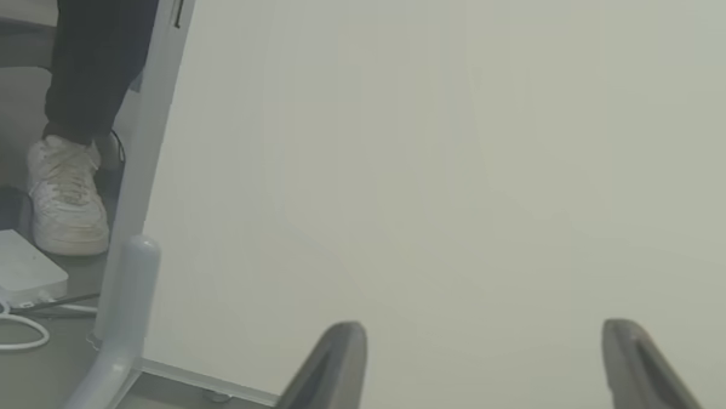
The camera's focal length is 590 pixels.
Tell me how far it is between the point at (407,0) and the point at (183,104). I need it in cm. Number only.
25.1
Compute the depth of the point at (407,0) in camera coordinates. I need it in cm. Number only.
61.1
Looking at this photo, what's the depth of the point at (674,202)? I need it in cm. Number only.
65.3
Determine whether the point at (338,256) is positioned at a distance of less than 140 cm from the camera. True or false?
True
Tell me the distance from the camera to the point at (183,104). I need it in cm. Number only.
67.2
